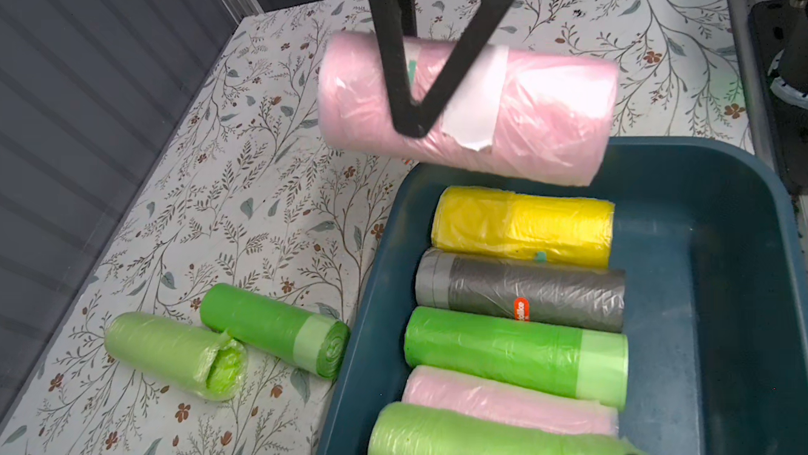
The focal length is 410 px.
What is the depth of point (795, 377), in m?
0.200
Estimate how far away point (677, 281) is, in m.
0.294
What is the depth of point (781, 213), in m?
0.229
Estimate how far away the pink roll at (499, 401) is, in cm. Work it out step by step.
Actual size ≈ 12.5 cm
Opposite edges: (407, 382), (617, 427)
Size in the image = √((617 - 407)² + (427 - 382)²) = 215 px
Distance from the camera = focal length · actual size / size in the image = 410 · 12.5 / 215 = 23.8 cm
